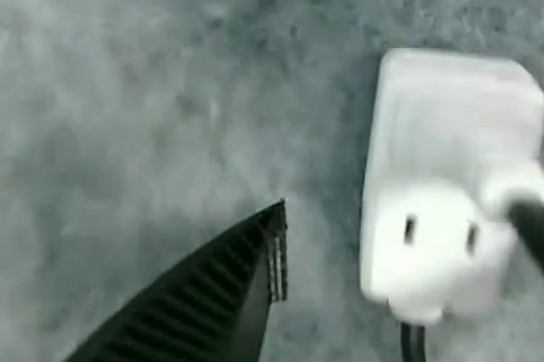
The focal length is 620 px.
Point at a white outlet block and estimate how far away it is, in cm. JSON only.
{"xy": [455, 118], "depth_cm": 11.2}
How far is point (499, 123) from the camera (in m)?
0.11
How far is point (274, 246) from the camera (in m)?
0.12
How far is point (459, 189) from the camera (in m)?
0.11
